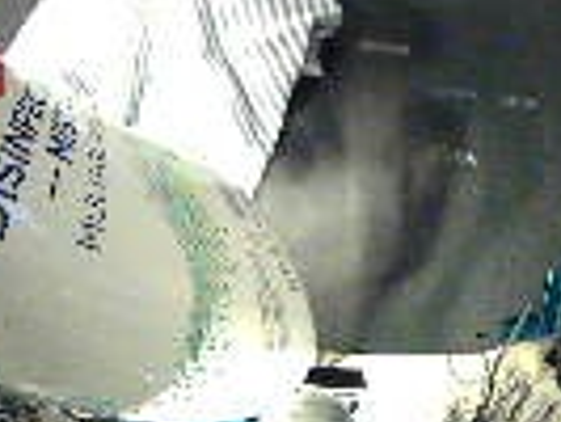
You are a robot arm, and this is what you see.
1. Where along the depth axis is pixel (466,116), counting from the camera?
27.5 cm.
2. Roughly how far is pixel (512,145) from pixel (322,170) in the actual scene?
20.1 cm.
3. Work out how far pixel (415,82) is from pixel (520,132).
12.8 cm.
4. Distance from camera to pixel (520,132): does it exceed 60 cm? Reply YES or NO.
NO.
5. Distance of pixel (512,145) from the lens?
27.1 cm.
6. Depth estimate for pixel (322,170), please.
30.9 cm.
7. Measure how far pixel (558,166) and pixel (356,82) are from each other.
24.4 cm.
